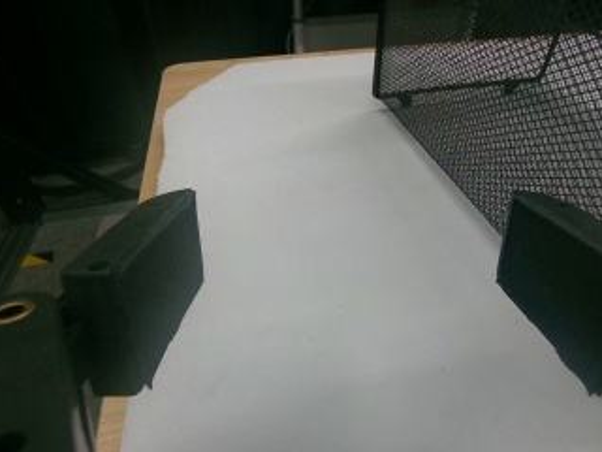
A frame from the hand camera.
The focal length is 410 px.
### How much greater is the camera distance to point (258,74) than to point (520,206) in centimetres? Number only.
34.6

### what is distance of point (561,287) to the camera
Use centimetres. Number only.
8.1

### i need the depth for point (234,315)
Use centimetres. Number only.
19.2

### is point (81,349) nearer to camera compared to point (411,162)
Answer yes or no.
Yes

### How much distance lies between point (234,315) and point (119,373), point to point in centimetres? Number only.
11.8

### What depth would a depth sensor at the camera report for point (119,373) in centimetres? Number only.
7.5

### For the log: distance between point (81,349) and point (411,162) in centimetres? Number only.
25.9

